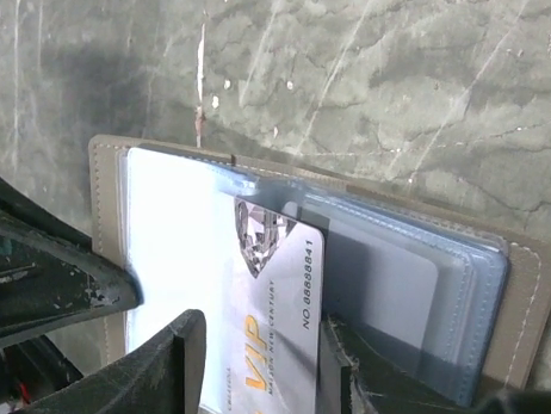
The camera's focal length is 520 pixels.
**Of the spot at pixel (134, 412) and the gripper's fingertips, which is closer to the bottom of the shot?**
the spot at pixel (134, 412)

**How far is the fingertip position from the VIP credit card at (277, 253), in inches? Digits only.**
0.8

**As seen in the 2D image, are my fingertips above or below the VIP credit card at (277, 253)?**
below

